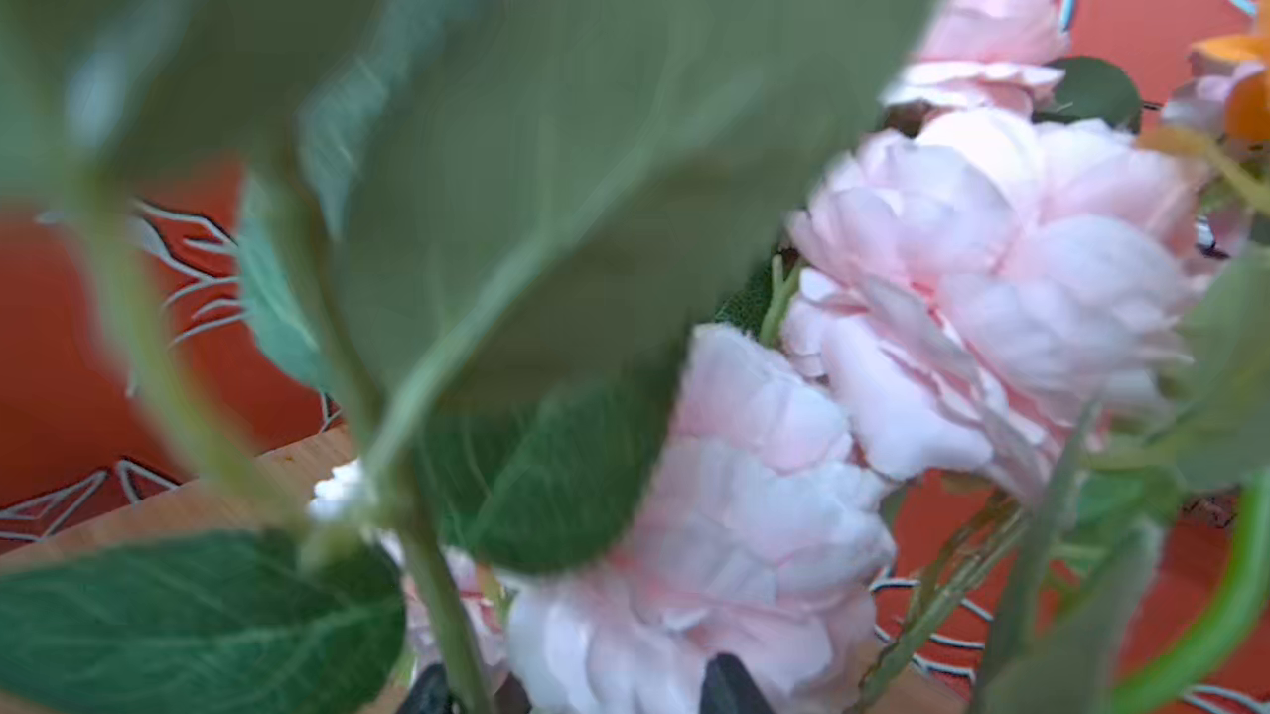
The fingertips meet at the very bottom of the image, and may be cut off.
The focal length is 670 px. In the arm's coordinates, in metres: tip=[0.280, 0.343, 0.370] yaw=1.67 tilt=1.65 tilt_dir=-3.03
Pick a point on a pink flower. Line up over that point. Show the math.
Pink flower: at (1004, 277)
Going straight down, the gripper lands at: (571, 705)
Gap right in the picture ≈ 0.058 m
Gap up in the picture ≈ 0.025 m
Picture right, in the arm's axes = (cos(yaw), sin(yaw)) = (cos(1.67), sin(1.67)) = (-0.099, 0.995)
Picture up, in the arm's axes = (-sin(yaw), cos(yaw)) = (-0.995, -0.099)
Move = gap right * picture right + gap up * picture up = 0.058 * (-0.099, 0.995) + 0.025 * (-0.995, -0.099) = (-0.031, 0.055) m
Goal = tip + move = (0.280, 0.343) + (-0.031, 0.055) = (0.249, 0.398) m
Distance to move = sqrt((-0.031)^2 + 0.055^2) = 0.063 m
Lined up already (within 0.02 m)? 0.063 >= 0.02, so no
